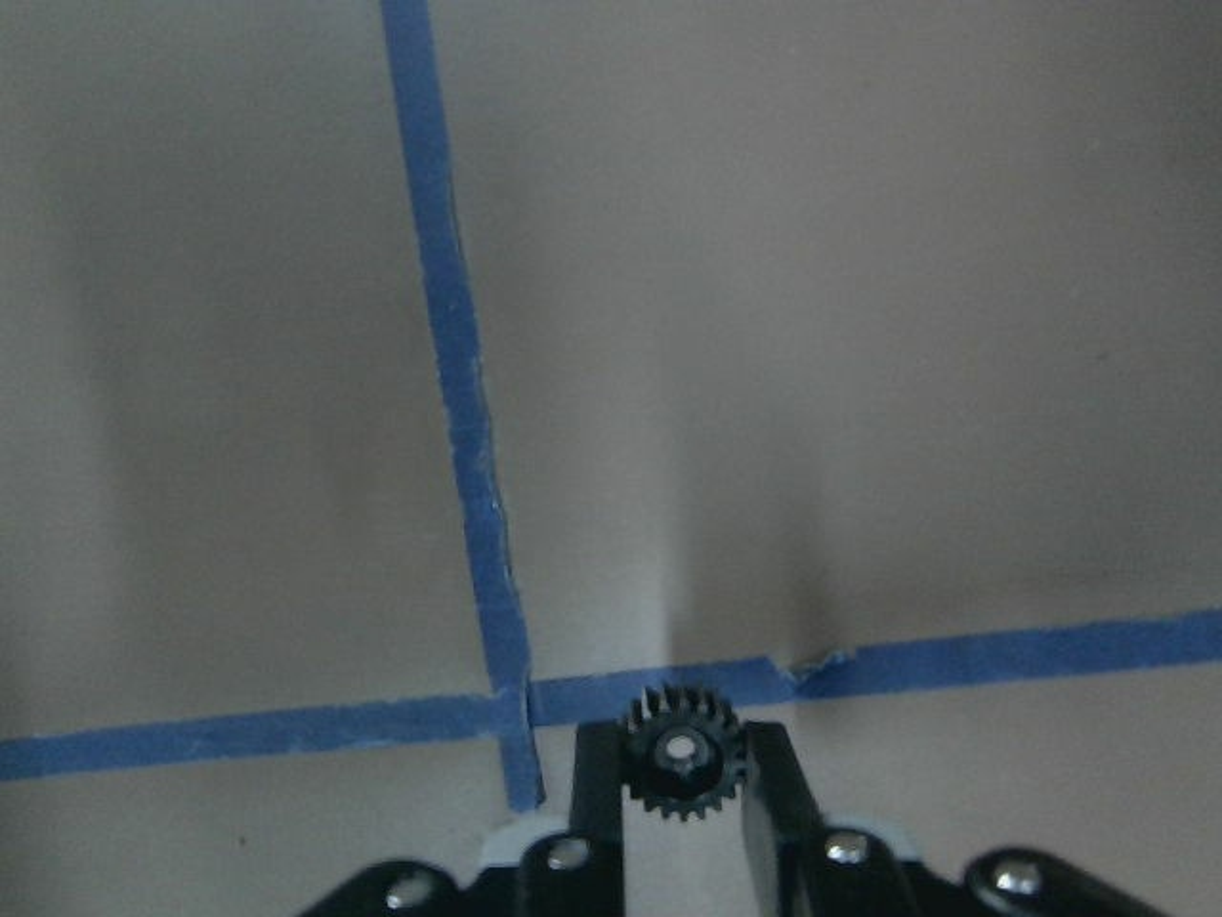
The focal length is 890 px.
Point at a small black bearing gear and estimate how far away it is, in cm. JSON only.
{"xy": [684, 759], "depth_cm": 15.4}
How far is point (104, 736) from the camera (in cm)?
20.9
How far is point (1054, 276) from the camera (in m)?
0.165
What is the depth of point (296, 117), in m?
0.189
